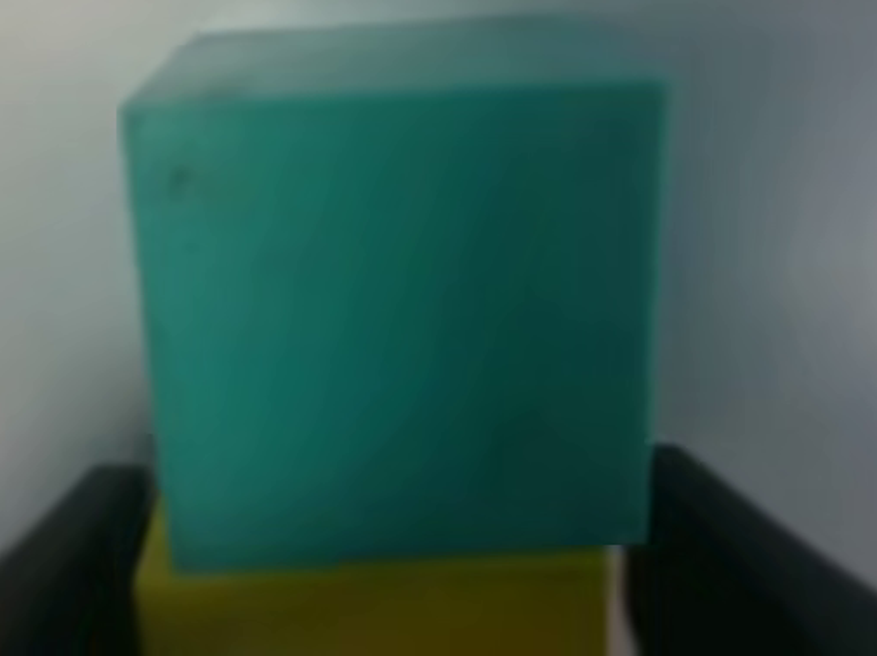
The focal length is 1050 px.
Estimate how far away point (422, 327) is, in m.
0.09
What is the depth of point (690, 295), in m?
0.14
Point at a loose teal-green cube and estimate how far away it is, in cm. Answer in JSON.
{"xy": [391, 325], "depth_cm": 9.0}
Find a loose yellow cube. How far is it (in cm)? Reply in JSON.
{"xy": [372, 615], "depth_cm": 9.8}
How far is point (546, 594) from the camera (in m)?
0.10
